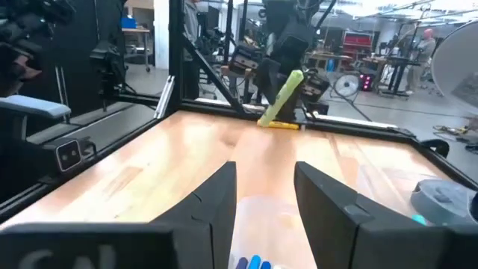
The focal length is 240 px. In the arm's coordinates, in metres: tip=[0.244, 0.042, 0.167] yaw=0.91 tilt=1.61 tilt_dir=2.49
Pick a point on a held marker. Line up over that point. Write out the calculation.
Held marker: pixel (281, 97)
Spot straight below the gripper: below the image
Gap right in the image ≈ 0.069 m
Gap up in the image ≈ 0.303 m
Image right, in the arm's axes = (cos(yaw), sin(yaw)) = (cos(0.91), sin(0.91)) = (0.614, 0.790)
Image up, in the arm's axes = (-sin(yaw), cos(yaw)) = (-0.790, 0.614)
Move = gap right * image right + gap up * image up = 0.069 * (0.614, 0.790) + 0.303 * (-0.790, 0.614) = (-0.197, 0.241) m
Target = tip + move = (0.244, 0.042) + (-0.197, 0.241) = (0.047, 0.283) m
Length of the move = sqrt((-0.197)^2 + 0.241^2) = 0.311 m
Lined up before moving (within 0.02 m)? 0.311 >= 0.02, so no
